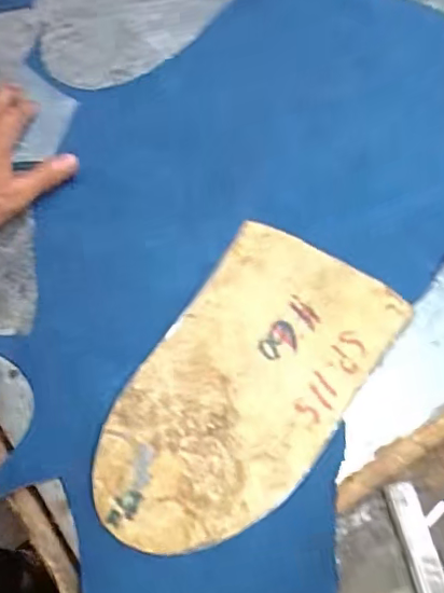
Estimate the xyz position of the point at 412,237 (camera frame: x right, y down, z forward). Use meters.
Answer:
(0.160, -0.045, 0.548)

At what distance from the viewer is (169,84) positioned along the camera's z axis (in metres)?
0.616

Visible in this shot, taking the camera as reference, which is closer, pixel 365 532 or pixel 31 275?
pixel 365 532

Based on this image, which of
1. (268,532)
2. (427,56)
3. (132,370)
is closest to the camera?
(268,532)

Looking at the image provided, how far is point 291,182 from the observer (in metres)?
0.575

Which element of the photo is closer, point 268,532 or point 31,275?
point 268,532

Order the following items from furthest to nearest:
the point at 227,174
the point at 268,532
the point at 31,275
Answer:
the point at 227,174
the point at 31,275
the point at 268,532

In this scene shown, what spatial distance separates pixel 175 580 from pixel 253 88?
0.448 m

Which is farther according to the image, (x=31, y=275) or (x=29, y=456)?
(x=31, y=275)

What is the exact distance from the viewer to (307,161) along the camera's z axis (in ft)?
1.902

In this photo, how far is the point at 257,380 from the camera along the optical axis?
0.458 metres

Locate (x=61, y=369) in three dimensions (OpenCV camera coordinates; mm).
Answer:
(-123, 57, 456)

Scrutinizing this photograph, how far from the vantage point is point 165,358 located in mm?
462

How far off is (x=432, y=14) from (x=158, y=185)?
0.338 metres

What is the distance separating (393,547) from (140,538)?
0.624 feet

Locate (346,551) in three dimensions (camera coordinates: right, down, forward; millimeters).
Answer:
(92, 190, 432)

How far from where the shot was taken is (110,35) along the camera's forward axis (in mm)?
654

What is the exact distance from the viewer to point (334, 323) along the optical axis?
48.7 cm

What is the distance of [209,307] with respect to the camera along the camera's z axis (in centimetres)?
49.0

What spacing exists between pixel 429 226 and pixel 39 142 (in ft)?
1.144

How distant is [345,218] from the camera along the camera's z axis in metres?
0.556

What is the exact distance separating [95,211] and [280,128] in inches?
7.40

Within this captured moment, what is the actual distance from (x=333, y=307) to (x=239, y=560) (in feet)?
0.691
